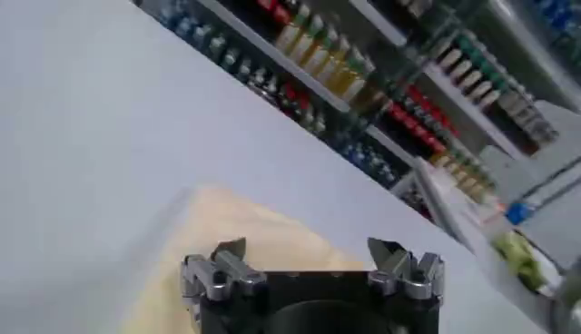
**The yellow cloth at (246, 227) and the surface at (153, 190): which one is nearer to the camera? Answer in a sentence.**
Of the yellow cloth at (246, 227) and the surface at (153, 190), nearest the camera position is the surface at (153, 190).

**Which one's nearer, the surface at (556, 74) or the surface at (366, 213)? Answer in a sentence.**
Of the two, the surface at (556, 74) and the surface at (366, 213), the one nearest the camera is the surface at (366, 213).

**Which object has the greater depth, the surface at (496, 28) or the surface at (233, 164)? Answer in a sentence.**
Measured from the camera, the farther of the surface at (496, 28) and the surface at (233, 164) is the surface at (496, 28).

